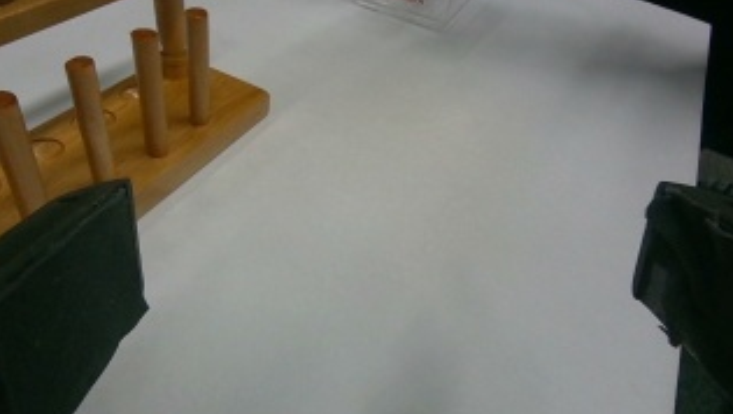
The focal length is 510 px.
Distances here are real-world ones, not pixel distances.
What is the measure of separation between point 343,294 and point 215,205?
7.3 centimetres

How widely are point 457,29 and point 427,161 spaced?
7.20 inches

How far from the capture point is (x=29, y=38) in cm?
29.8

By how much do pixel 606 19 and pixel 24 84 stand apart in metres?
0.469

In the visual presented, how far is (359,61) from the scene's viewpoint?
34.3 centimetres

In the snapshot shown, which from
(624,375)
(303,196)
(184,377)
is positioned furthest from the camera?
(303,196)

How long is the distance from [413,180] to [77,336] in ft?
0.675

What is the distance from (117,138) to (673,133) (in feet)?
1.090

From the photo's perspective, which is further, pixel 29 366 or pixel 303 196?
pixel 303 196

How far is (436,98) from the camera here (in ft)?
1.059

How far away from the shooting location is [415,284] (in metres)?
0.213

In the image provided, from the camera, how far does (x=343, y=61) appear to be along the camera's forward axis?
1.113 feet

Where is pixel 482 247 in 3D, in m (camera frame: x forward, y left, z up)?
(0.235, -0.053, -0.018)

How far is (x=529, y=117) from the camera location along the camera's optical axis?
12.75 inches

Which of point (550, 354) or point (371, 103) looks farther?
point (371, 103)

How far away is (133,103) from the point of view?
24.5 cm

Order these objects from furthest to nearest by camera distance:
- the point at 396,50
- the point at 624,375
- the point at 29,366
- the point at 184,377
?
the point at 396,50, the point at 624,375, the point at 184,377, the point at 29,366

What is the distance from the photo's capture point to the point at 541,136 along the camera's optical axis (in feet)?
1.015

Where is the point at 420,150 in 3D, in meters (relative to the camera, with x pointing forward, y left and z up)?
(0.281, -0.029, 0.032)

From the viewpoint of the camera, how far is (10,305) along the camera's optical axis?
0.055m

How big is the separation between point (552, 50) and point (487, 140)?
0.155m

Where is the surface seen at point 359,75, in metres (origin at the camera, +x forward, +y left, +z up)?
(0.329, 0.005, 0.087)

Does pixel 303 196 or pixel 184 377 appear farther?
pixel 303 196
